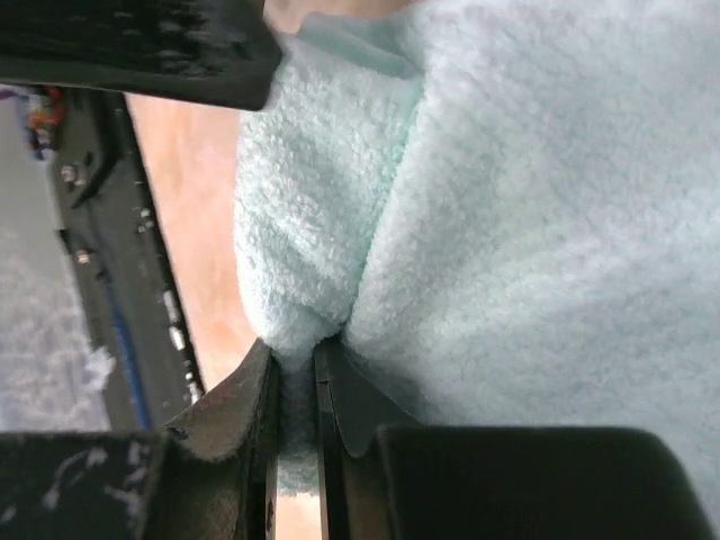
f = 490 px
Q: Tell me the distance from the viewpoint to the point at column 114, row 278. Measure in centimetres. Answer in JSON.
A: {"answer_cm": 26.4}
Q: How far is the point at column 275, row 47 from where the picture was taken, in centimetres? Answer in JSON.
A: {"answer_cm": 7.7}
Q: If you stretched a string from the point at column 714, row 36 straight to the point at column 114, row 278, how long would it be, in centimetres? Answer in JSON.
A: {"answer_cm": 27.0}
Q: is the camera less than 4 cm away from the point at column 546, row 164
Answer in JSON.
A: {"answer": false}
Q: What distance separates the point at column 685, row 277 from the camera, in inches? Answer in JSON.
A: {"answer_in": 3.4}
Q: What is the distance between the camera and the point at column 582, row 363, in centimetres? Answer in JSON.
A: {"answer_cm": 9.9}
